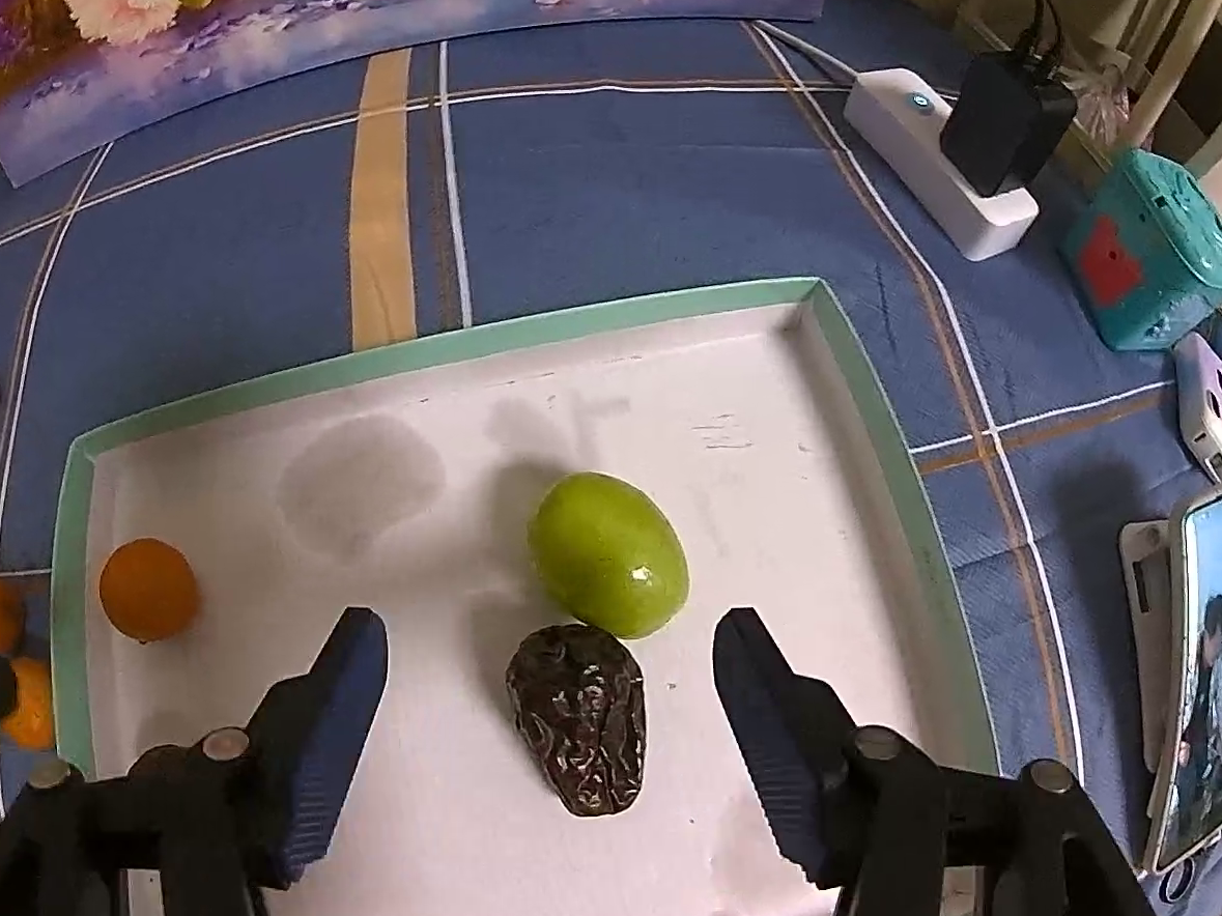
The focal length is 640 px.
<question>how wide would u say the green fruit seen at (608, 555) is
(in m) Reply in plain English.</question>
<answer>The breadth of the green fruit seen at (608, 555) is about 0.047 m.</answer>
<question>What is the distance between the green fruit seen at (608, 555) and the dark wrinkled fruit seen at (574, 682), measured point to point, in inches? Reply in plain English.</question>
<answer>From the green fruit seen at (608, 555) to the dark wrinkled fruit seen at (574, 682) it is 1.3 in.</answer>
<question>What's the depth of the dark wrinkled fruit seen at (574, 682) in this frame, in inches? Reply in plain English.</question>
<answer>The camera sees the dark wrinkled fruit seen at (574, 682) at a depth of 6.0 in.</answer>
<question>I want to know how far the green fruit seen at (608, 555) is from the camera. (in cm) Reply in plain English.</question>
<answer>Relative to the camera, the green fruit seen at (608, 555) sits at a depth of 16.1 cm.</answer>
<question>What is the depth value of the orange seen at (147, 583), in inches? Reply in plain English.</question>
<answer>Looking through the camera, the orange seen at (147, 583) is about 6.7 in away.</answer>
